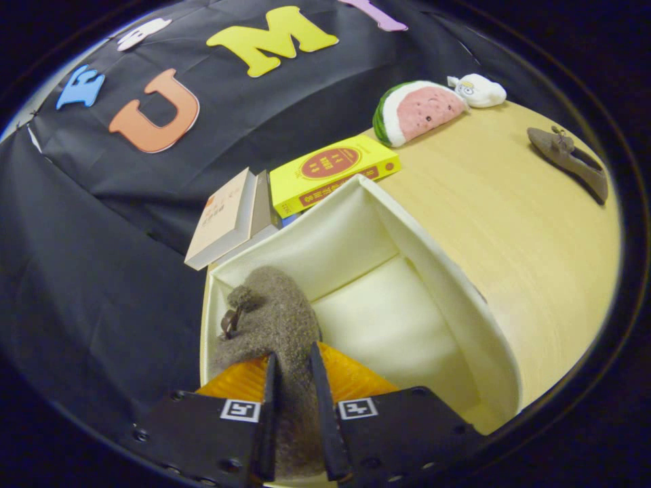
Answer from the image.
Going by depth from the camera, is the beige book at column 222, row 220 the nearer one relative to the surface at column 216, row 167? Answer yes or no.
Yes.

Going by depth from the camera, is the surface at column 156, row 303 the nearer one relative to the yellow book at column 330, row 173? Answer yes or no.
No.

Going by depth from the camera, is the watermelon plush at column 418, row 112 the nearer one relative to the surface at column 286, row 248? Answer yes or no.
No.

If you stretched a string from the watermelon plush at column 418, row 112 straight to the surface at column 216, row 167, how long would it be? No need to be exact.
66 cm.

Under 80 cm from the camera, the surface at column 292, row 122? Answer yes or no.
Yes.

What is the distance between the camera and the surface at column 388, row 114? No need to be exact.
40 cm.

